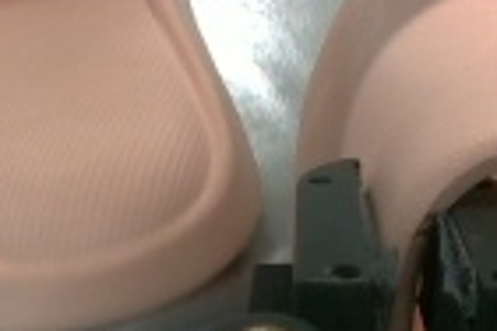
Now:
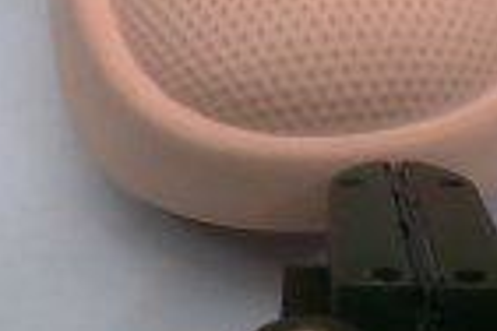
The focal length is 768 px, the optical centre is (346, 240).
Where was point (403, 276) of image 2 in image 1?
on the gripper
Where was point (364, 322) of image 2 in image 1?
on the gripper
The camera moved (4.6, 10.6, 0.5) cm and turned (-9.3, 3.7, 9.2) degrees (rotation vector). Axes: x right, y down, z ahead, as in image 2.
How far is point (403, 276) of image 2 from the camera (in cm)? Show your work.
Match in image 1: it moves with the camera, so can't triangulate
Depth ≈ 7.9 cm
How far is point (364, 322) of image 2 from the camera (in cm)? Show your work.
Match in image 1: it moves with the camera, so can't triangulate
Depth ≈ 7.9 cm
